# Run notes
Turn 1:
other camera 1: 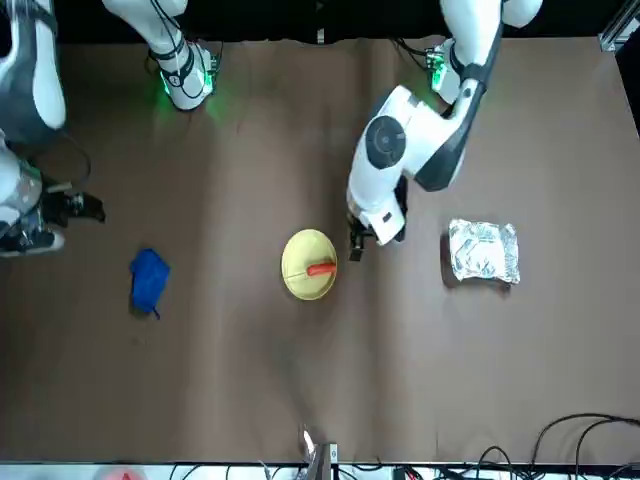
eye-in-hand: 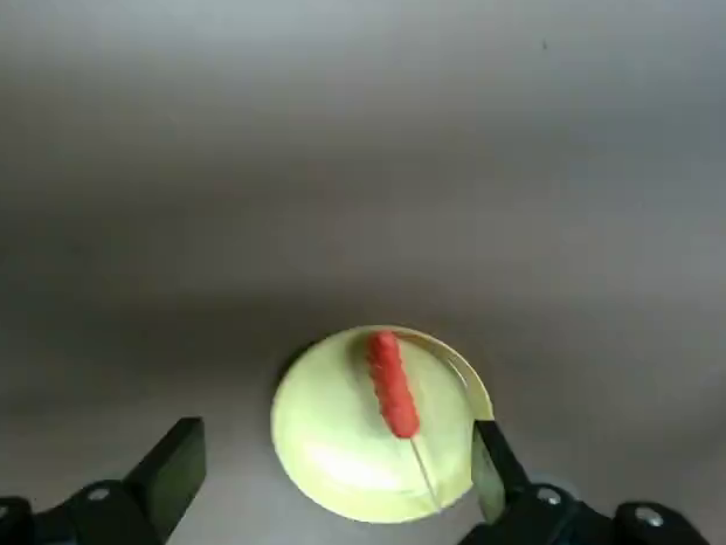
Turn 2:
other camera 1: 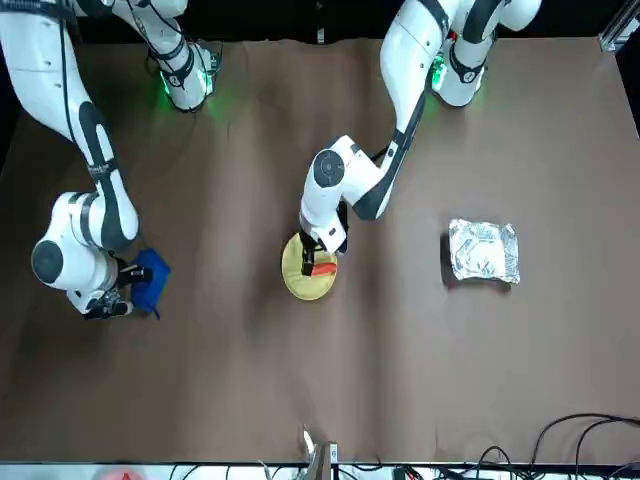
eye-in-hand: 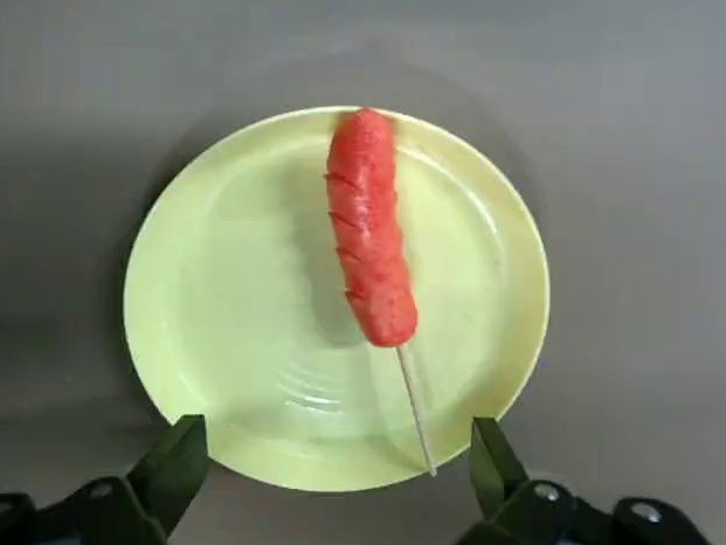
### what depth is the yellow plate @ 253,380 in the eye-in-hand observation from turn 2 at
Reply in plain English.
The z-distance from the camera to the yellow plate @ 253,380 in the eye-in-hand observation from turn 2 is 0.219 metres.

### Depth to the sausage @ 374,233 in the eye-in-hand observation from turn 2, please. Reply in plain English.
The depth of the sausage @ 374,233 in the eye-in-hand observation from turn 2 is 0.175 metres.

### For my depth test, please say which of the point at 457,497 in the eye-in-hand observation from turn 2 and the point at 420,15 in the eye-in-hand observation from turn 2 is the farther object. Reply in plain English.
When the point at 457,497 in the eye-in-hand observation from turn 2 and the point at 420,15 in the eye-in-hand observation from turn 2 are compared by camera distance, the farther is the point at 457,497 in the eye-in-hand observation from turn 2.

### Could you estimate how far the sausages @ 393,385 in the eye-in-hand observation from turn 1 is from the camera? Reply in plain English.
From the look of it, the sausages @ 393,385 in the eye-in-hand observation from turn 1 is 0.357 metres from the camera.

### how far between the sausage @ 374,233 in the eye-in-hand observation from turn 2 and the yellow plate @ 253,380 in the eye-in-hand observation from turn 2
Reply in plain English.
The distance separating the sausage @ 374,233 in the eye-in-hand observation from turn 2 and the yellow plate @ 253,380 in the eye-in-hand observation from turn 2 is roughly 0.099 metres.

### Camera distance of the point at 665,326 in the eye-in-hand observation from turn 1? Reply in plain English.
From the look of it, the point at 665,326 in the eye-in-hand observation from turn 1 is 0.368 metres from the camera.

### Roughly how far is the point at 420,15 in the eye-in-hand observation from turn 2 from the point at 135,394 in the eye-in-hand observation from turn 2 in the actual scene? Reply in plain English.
The point at 420,15 in the eye-in-hand observation from turn 2 and the point at 135,394 in the eye-in-hand observation from turn 2 are 0.214 metres apart.

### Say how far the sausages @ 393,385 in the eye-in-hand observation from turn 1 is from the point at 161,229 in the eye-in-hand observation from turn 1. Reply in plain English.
The direct distance between the sausages @ 393,385 in the eye-in-hand observation from turn 1 and the point at 161,229 in the eye-in-hand observation from turn 1 works out to 0.224 metres.

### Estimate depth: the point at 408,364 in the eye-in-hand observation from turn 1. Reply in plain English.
The point at 408,364 in the eye-in-hand observation from turn 1 sits 0.381 metres from the camera.

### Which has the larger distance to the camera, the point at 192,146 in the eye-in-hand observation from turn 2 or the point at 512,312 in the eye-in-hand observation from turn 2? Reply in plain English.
Between the point at 512,312 in the eye-in-hand observation from turn 2 and the point at 192,146 in the eye-in-hand observation from turn 2, the one that lies farther from the camera is the point at 512,312 in the eye-in-hand observation from turn 2.

